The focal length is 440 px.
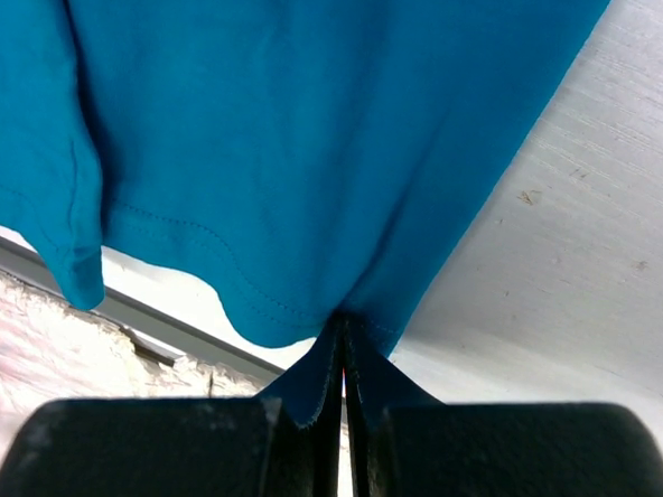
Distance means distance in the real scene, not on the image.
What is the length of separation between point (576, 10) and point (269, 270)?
100 mm

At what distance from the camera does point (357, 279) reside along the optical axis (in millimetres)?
129

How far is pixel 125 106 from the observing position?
0.124 metres

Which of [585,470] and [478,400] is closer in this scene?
[585,470]

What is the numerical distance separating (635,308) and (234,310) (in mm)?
121

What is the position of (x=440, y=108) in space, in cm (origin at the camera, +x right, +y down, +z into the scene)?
(2.4, -3.1, 9.7)

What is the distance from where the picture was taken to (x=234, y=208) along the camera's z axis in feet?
0.438

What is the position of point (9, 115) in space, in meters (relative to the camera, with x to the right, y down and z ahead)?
(-0.096, -0.040, 0.136)

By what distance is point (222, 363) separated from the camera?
19.1 cm

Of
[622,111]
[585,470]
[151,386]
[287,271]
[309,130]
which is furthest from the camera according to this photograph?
[151,386]

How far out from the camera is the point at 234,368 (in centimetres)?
19.1

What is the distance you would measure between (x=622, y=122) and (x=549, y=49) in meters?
0.021

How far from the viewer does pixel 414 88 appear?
0.314 feet

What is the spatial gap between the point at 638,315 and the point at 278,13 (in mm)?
115

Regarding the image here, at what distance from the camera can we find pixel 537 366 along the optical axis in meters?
0.133

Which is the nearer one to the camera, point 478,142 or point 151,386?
point 478,142

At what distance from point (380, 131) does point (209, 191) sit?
5.7 centimetres

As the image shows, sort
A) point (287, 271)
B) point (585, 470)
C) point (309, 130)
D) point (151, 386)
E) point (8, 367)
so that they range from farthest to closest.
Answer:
point (8, 367) > point (151, 386) > point (287, 271) > point (309, 130) > point (585, 470)

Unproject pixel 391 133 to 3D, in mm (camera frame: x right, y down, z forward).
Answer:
(14, -27, 103)

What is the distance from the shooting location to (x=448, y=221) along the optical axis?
0.111m

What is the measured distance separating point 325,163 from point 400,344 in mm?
69

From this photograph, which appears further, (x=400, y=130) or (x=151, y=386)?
(x=151, y=386)

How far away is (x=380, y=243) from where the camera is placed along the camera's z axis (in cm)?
12.1
